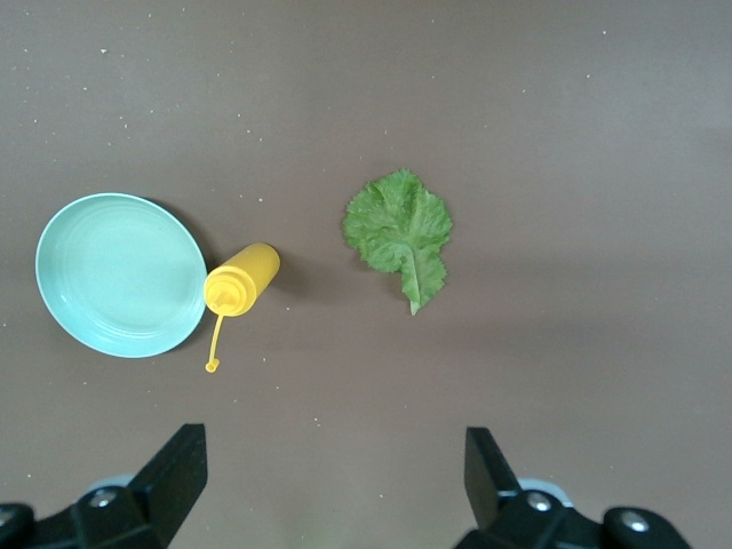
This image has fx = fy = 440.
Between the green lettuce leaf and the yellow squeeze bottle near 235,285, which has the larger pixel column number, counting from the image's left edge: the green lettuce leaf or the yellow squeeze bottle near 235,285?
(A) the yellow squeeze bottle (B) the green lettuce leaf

B

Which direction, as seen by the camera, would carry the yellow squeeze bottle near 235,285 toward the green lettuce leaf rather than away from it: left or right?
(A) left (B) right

B

